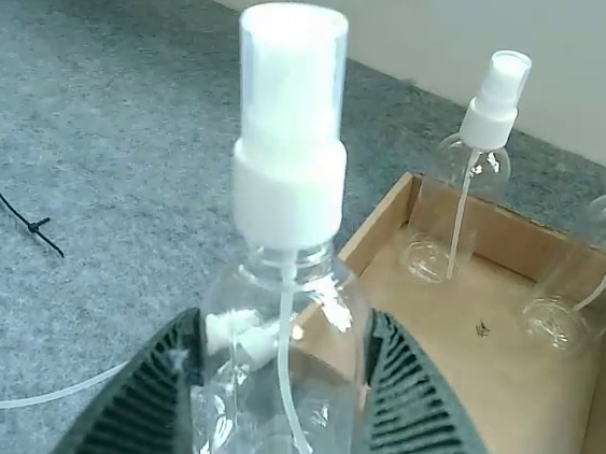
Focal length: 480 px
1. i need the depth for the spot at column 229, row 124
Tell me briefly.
Around 409 millimeters.
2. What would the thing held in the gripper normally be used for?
It's for holding a liquid and spraying it as a mist.
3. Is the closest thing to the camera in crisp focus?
No, it looks soft and a bit blurry.
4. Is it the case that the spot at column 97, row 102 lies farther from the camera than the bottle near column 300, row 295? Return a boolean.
true
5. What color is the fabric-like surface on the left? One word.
Gray
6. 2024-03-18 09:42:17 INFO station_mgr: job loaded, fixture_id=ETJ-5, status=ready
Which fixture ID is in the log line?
ETJ-5
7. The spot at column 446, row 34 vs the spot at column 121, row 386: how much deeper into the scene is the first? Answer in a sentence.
The spot at column 446, row 34 sits 351 millimeters further back.
